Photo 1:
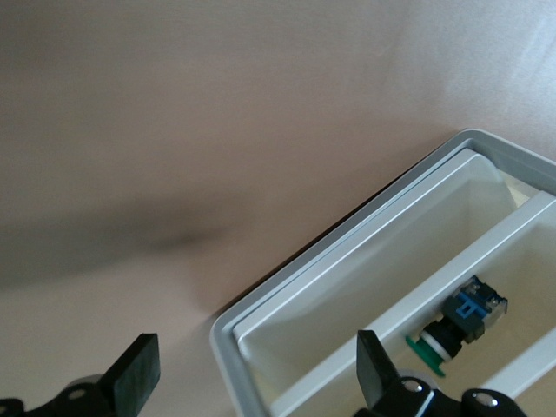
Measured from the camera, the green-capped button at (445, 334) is 26.2 centimetres away.
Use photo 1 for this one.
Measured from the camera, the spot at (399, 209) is 26.8 centimetres away.
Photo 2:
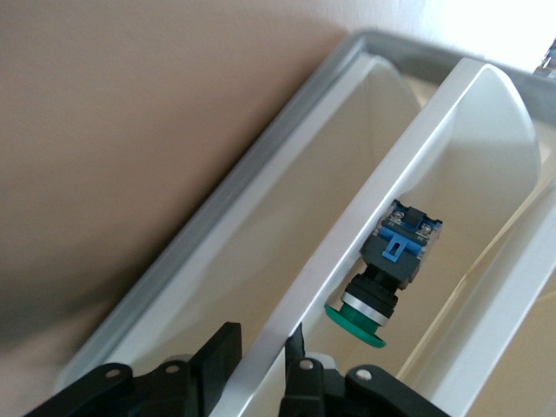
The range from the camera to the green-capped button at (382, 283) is 16.2 centimetres.
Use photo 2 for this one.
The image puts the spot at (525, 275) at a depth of 14.2 centimetres.
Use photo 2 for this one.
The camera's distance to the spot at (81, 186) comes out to 13.3 centimetres.
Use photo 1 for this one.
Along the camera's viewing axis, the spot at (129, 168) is 17.5 centimetres out.
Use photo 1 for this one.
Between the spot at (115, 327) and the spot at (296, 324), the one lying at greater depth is the spot at (296, 324).
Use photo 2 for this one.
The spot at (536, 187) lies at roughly 21.8 centimetres from the camera.
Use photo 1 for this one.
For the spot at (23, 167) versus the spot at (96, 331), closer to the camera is the spot at (23, 167).
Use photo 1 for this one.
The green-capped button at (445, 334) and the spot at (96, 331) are 25.9 centimetres apart.
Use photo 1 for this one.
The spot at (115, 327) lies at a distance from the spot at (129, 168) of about 13.0 centimetres.
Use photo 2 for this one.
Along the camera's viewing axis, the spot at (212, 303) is 20.4 centimetres out.
